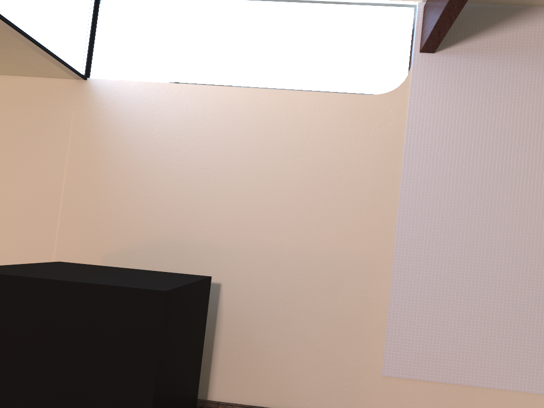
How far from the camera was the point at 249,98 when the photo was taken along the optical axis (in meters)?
2.93

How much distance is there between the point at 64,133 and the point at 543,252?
3004 mm

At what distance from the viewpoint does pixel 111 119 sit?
2.99 meters

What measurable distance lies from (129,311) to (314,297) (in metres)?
1.32

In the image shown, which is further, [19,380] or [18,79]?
[18,79]

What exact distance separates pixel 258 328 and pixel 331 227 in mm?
750

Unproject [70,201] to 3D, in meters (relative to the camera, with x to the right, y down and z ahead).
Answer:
(-1.27, -0.13, 2.97)

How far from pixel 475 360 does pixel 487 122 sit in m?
1.39

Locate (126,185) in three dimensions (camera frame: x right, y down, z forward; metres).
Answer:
(-0.91, -0.24, 2.95)

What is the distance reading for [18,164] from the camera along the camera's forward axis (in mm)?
3020

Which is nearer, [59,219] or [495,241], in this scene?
[495,241]

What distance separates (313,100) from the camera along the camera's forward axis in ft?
9.50

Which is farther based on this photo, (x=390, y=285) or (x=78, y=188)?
(x=78, y=188)

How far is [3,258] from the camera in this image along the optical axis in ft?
9.81

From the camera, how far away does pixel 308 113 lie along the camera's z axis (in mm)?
2890

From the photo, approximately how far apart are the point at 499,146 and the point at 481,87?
14.5 inches

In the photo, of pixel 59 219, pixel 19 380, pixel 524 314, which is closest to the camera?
pixel 19 380

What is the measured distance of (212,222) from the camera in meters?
2.89

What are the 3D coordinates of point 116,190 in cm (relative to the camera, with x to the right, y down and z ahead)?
(-97, -20, 295)

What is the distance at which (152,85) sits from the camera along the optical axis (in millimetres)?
2996

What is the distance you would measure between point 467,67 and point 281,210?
4.63 feet

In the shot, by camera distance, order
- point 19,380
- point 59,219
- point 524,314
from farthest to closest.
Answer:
point 59,219 > point 524,314 > point 19,380

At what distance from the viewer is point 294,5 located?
303 centimetres
